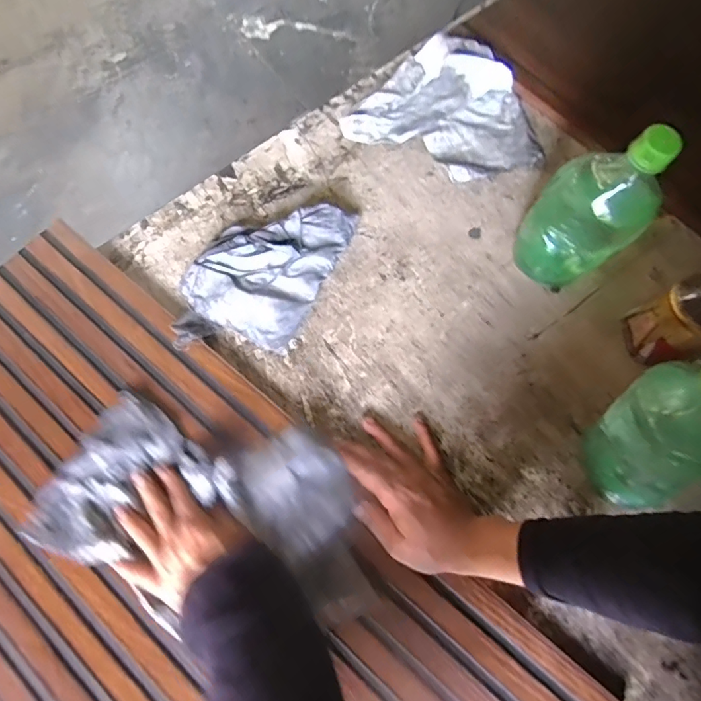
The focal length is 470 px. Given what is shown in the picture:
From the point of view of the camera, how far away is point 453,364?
50.9cm

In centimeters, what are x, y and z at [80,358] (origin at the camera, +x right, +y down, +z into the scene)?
(-29.4, 0.9, 50.9)

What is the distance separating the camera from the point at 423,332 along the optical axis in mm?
521

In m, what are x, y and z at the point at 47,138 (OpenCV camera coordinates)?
(-1.178, -0.825, 1.820)

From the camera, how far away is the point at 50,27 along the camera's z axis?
207.2 centimetres

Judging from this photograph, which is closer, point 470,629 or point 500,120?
point 470,629

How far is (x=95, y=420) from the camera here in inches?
18.84

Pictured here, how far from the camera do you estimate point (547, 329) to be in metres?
0.519

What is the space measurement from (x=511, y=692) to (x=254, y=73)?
2.097 m

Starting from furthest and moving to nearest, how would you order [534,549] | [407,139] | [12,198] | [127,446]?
[12,198]
[407,139]
[127,446]
[534,549]

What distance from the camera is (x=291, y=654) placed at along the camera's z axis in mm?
357

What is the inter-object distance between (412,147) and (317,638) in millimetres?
561

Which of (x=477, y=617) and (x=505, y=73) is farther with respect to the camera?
(x=505, y=73)

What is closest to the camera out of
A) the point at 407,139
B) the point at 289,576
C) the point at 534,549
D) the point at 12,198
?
the point at 534,549

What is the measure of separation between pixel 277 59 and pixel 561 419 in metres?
1.949

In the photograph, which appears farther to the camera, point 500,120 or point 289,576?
point 500,120

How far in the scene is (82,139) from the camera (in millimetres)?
1790

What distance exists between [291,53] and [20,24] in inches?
48.66

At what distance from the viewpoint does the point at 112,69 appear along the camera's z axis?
1878 mm

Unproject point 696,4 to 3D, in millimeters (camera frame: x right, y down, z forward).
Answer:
(556, -556, 752)

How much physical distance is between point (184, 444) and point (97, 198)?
4.996 feet

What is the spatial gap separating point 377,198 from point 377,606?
1.479ft

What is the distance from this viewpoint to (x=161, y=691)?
1.307 feet
